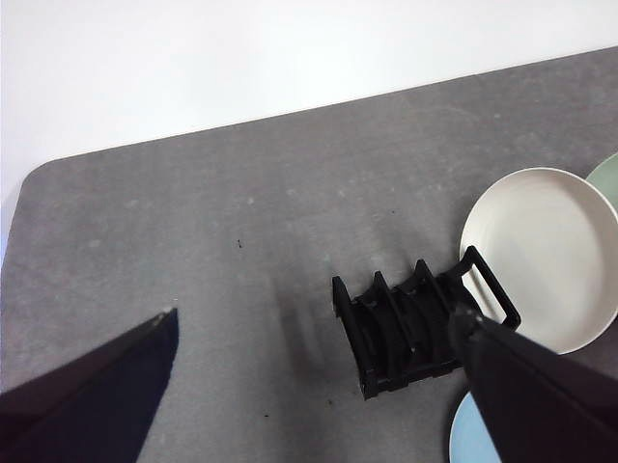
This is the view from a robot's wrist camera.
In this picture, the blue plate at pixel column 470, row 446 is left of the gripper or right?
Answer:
Going by the photo, right.
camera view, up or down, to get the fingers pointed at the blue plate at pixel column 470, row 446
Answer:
Direction: down.
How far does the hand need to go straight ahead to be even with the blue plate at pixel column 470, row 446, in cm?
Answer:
23.6 cm or so.
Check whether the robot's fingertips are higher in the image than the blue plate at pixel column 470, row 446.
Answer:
Yes.
